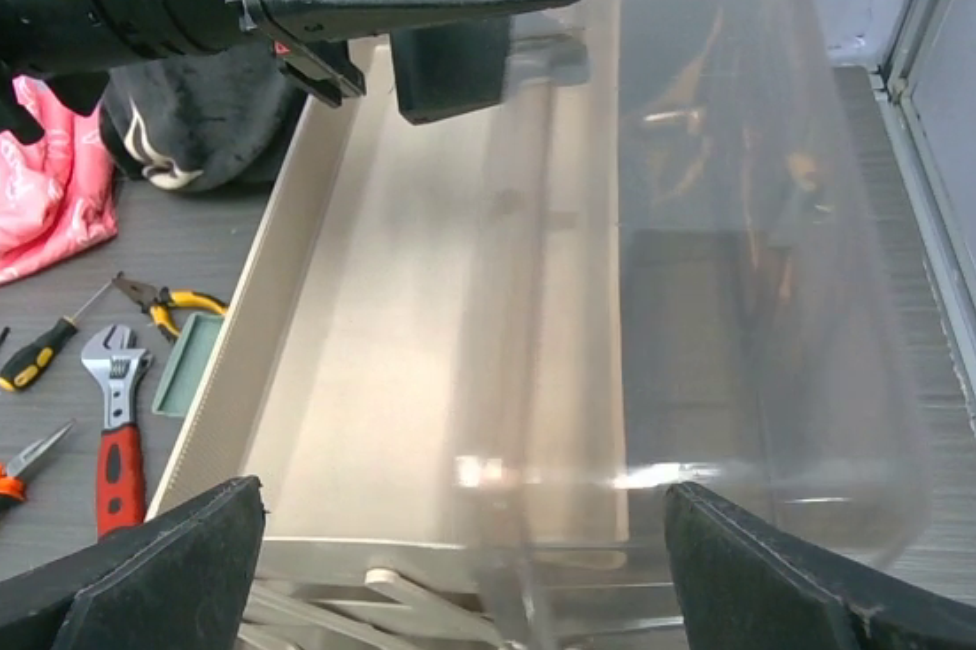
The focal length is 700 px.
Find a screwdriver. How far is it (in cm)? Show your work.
Pixel: (32, 358)
Opposite edges: (3, 388), (110, 281)
Size in the image = √((110 − 3)² + (388 − 281)²) = 151 px
Physical size ≈ 14.5 cm
Distance from the camera = focal length × physical size / size in the image = 700 × 14.5 / 151 = 67.2 cm
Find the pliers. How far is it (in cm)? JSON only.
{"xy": [158, 301], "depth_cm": 65.6}
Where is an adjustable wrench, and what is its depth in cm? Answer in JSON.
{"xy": [112, 358], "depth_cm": 62.6}
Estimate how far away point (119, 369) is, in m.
0.62
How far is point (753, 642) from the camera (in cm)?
10.2
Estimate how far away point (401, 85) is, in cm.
27.4
